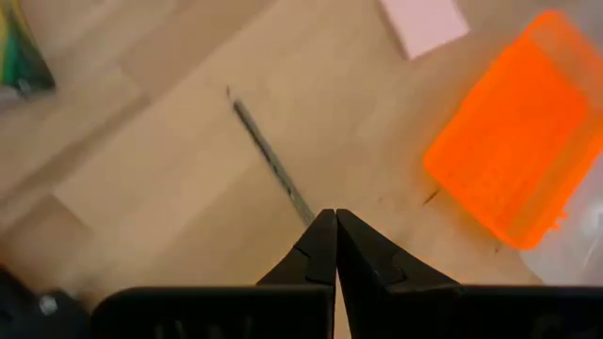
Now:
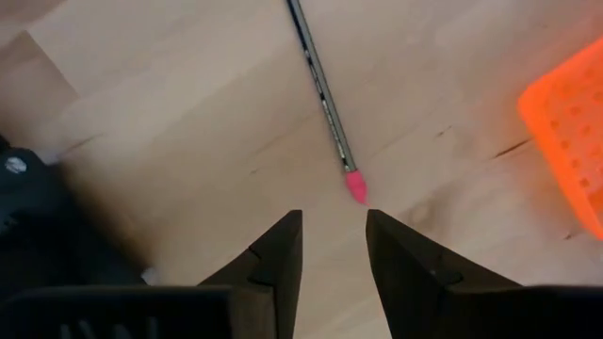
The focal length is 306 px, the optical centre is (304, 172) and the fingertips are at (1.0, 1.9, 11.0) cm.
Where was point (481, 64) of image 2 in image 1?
[391, 145]
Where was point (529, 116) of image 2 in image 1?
[433, 171]
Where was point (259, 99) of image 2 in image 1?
[242, 205]
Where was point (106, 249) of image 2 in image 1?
out of view
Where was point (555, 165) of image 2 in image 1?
[463, 200]
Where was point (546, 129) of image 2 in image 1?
[447, 178]
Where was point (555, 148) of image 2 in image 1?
[458, 189]
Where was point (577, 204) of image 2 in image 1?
[488, 225]
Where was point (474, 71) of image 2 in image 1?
[388, 150]
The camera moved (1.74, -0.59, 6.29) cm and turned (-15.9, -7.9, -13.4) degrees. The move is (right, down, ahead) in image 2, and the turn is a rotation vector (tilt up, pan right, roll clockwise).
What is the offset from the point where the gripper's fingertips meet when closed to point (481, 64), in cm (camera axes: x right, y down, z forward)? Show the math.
Same point in image 1: (391, 145)
Lens distortion: small
Without the rotation = (391, 145) rotated by (15.9, 7.9, 13.4) degrees = (460, 81)
Disparity in x = 460 - 481 = -21 px
Pixels from centre = 460 - 304 = 156 px
Depth = (focal length * move right - pixels from centre * move ahead) / disparity = (306 * 1.74 - 156 * 6.29) / (-21) = (532.44 - 981.24) / (-21) = -448.8 / (-21) = 21.4 cm
Right of the camera: about 12.6 cm
Down from the camera: about -7.7 cm
From the fingertips = (right, down, depth) - fingertips = (12.6, -7.7, 21.4) - (1.0, 1.9, 11.0) = (11.6, -9.6, 10.4) cm
Would the fingertips close on that exact spot? no
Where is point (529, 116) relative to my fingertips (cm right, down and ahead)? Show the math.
Same point in image 1: (433, 171)
Lens distortion: small
Without the rotation = (433, 171) rotated by (15.9, 7.9, 13.4) degrees = (497, 120)
Disparity in x = 497 - 529 = -32 px
Pixels from centre = 497 - 304 = 193 px
Depth = (focal length * move right - pixels from centre * move ahead) / disparity = (306 * 1.74 - 193 * 6.29) / (-32) = (532.44 - 1213.97) / (-32) = -681.53 / (-32) = 21.3 cm
Right of the camera: about 16.0 cm
Down from the camera: about -4.0 cm
From the fingertips = (right, down, depth) - fingertips = (16.0, -4.0, 21.3) - (1.0, 1.9, 11.0) = (15.0, -5.9, 10.3) cm
Would the fingertips close on that exact spot? no
